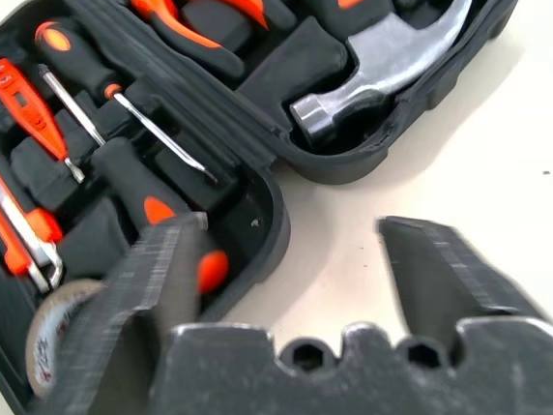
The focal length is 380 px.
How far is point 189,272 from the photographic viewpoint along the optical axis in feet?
0.282

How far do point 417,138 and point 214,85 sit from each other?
0.099 m

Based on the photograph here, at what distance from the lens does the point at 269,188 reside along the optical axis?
158 millimetres

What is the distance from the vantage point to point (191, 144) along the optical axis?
18.1 centimetres

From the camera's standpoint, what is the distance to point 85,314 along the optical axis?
0.229 ft

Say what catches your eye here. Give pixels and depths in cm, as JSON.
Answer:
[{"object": "hammer", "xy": [387, 56], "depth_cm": 16.6}]

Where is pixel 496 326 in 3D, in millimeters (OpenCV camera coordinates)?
(36, 19, 62)

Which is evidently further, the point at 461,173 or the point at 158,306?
the point at 461,173

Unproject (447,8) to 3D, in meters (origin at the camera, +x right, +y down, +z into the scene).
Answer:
(0.076, -0.088, 0.172)

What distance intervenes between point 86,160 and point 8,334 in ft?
0.306

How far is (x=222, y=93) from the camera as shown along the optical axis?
186mm

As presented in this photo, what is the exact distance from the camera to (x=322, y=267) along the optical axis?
0.539ft

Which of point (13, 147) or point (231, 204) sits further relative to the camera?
point (13, 147)

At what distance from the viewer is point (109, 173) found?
0.606ft

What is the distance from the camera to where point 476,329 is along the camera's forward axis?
6.2 cm

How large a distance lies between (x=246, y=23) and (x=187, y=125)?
6.2cm

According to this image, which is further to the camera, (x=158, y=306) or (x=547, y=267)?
(x=547, y=267)

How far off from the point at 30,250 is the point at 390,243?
6.83 inches
